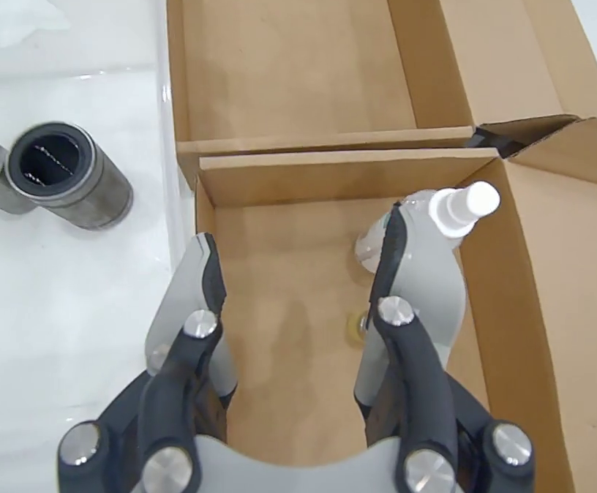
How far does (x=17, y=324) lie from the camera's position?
25.2cm

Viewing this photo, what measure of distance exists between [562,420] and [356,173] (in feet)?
0.69

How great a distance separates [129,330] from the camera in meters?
0.26

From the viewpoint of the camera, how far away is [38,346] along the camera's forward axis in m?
0.25

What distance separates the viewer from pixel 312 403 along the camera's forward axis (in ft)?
0.85

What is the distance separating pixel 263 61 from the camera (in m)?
0.31

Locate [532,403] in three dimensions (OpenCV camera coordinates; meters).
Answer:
(0.161, 0.109, 0.229)

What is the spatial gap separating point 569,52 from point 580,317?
0.33 m

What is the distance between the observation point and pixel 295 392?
0.850ft

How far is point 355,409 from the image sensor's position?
26.1 cm

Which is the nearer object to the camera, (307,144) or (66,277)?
(307,144)

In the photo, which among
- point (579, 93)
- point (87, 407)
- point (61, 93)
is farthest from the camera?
point (579, 93)

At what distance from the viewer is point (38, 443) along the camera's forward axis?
0.788ft

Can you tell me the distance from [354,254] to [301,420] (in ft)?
0.43

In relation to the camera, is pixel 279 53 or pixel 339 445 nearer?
pixel 339 445

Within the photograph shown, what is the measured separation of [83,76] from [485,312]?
1.262 ft

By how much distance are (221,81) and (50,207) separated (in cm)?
17.0

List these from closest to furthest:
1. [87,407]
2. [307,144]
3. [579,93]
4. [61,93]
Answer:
[307,144] → [87,407] → [61,93] → [579,93]

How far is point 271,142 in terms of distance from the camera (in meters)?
0.23

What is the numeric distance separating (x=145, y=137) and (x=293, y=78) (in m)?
0.14

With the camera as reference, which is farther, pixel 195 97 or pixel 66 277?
pixel 195 97

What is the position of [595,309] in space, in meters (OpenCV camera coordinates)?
(0.234, 0.050, 0.256)

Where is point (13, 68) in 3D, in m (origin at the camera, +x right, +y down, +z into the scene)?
(-0.232, -0.144, 0.275)
